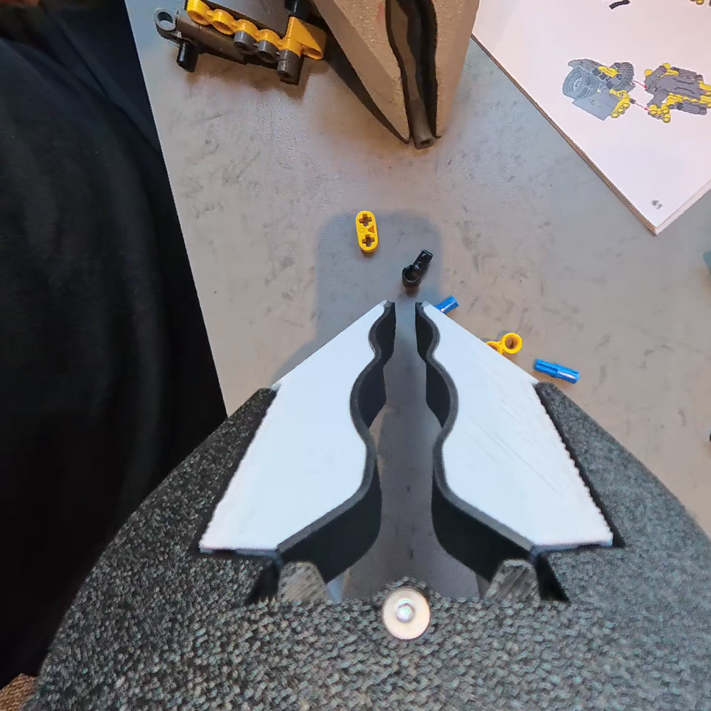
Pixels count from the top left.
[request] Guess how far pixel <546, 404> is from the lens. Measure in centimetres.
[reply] 8.6 centimetres.
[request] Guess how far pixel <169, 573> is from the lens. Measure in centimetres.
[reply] 6.4 centimetres.
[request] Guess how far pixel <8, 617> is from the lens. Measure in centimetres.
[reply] 19.4 centimetres.
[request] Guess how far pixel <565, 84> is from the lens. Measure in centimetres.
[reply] 15.1 centimetres.
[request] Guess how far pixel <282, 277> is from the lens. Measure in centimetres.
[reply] 16.8 centimetres.
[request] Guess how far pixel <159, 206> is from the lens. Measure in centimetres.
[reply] 22.6 centimetres.
